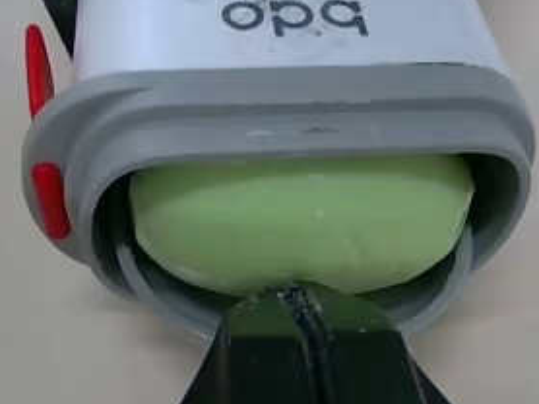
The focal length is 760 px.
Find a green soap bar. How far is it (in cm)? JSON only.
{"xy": [346, 224], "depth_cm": 10.0}
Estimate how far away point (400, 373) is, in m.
0.07
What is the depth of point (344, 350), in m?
0.07
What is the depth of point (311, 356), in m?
0.07
